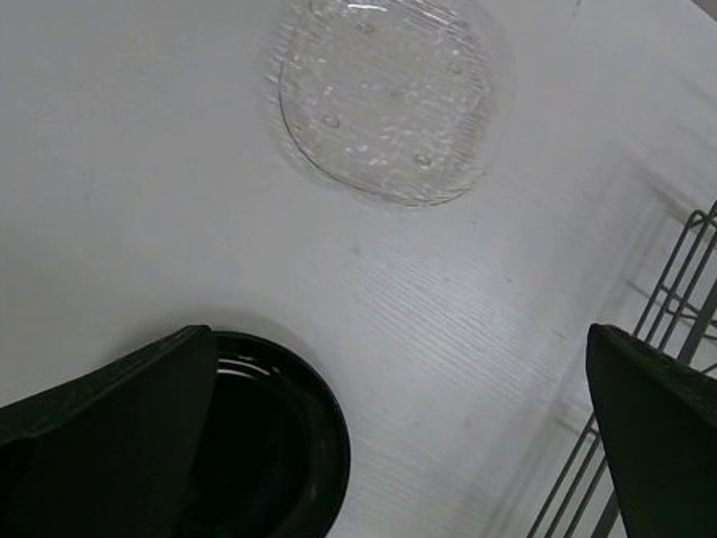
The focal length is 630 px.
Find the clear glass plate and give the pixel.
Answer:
(392,82)

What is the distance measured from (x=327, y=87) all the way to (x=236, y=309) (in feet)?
0.483

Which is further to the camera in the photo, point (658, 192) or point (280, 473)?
point (658, 192)

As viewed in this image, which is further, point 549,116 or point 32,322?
point 549,116

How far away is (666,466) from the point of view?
95 mm

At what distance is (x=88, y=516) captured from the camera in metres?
0.096

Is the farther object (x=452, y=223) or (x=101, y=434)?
(x=452, y=223)

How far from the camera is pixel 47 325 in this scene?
0.358 meters

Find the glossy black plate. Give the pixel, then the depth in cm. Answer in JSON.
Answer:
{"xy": [256, 461], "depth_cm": 36.8}

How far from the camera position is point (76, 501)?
93 mm

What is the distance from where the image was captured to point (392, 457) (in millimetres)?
391

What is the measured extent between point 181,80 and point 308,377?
188 mm

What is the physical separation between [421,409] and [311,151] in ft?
0.574

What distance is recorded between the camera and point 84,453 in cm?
9.5

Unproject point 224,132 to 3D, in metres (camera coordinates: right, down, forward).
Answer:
(-0.078, -0.081, 0.380)

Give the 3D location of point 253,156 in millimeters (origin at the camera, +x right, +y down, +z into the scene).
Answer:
(-62, -67, 382)

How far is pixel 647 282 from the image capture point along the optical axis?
429 millimetres

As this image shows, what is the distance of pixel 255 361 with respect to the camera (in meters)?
0.366

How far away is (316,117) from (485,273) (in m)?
0.146
